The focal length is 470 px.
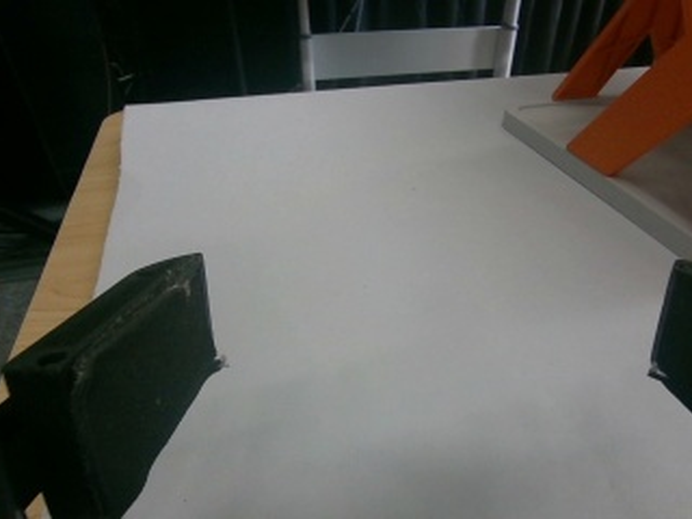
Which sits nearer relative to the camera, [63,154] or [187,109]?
[187,109]

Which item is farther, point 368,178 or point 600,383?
point 368,178

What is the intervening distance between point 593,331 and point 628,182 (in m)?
0.111

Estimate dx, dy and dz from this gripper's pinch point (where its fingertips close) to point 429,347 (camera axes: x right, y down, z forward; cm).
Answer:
(1.0, 2.4, 5.7)

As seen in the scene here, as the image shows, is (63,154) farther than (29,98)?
Yes

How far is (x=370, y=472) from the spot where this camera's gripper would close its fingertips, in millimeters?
58

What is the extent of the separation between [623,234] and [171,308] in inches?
8.52

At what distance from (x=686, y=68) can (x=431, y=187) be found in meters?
0.130

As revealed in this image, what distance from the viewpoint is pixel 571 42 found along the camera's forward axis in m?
2.123

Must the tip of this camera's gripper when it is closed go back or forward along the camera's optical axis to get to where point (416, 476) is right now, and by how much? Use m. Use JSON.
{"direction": "forward", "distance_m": 0.018}

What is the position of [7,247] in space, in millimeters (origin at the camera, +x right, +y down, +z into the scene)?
(-954, -33, 1419)

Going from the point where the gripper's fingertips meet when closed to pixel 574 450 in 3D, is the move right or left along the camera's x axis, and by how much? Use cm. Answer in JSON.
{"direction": "right", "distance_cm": 4.8}

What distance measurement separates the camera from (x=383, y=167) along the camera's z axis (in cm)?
28.4

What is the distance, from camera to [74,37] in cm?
123.7

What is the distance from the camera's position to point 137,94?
1.607 metres

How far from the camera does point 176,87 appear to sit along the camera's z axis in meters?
1.721

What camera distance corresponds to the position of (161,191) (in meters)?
0.267

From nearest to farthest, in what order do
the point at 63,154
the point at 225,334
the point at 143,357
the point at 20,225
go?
the point at 143,357
the point at 225,334
the point at 20,225
the point at 63,154

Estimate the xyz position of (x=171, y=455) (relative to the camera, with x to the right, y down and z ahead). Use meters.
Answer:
(-0.050, 0.057, 0.141)

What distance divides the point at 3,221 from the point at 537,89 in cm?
129.5

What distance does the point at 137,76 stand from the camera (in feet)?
5.326

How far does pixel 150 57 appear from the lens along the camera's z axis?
1657 mm

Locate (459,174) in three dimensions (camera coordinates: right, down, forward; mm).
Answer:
(68, -51, 275)

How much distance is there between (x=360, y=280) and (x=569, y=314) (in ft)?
0.282

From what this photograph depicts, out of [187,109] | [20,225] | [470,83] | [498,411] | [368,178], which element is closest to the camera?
[498,411]

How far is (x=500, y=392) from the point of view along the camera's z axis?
0.496 feet

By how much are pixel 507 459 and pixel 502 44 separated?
184.2cm
